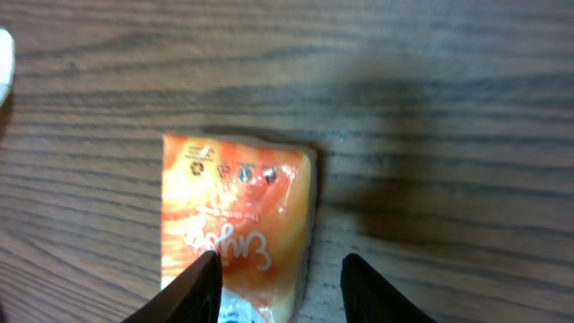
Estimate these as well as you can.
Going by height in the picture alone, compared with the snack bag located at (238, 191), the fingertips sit lower.
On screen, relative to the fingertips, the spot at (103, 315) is lower.
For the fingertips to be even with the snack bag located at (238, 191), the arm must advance 8 mm.
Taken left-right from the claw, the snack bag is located 15 mm to the left.
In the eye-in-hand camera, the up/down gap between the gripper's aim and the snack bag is 23 mm up.
